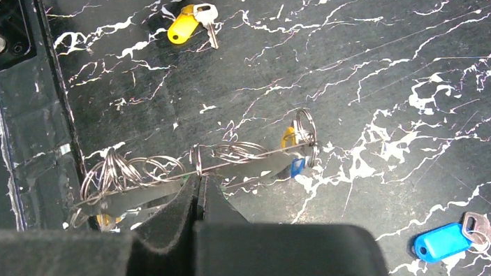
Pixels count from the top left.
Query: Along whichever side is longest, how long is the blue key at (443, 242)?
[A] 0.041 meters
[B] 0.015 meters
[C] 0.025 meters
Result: A
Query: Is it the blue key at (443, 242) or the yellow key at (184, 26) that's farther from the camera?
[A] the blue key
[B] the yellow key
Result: B
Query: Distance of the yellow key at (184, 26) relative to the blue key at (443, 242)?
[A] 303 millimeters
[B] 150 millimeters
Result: A
